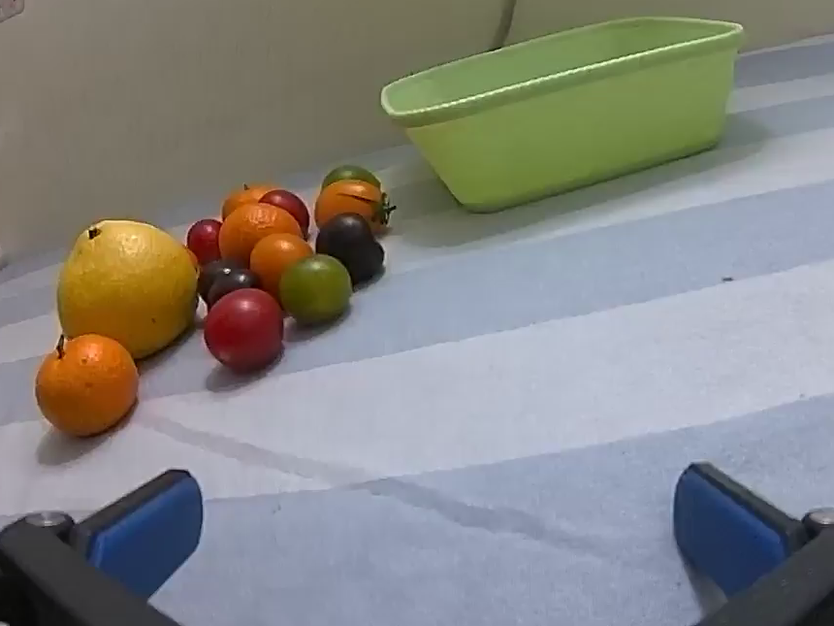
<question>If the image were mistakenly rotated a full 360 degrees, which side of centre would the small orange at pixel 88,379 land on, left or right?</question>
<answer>left</answer>
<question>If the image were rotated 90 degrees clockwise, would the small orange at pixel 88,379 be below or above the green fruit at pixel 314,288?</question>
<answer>above</answer>
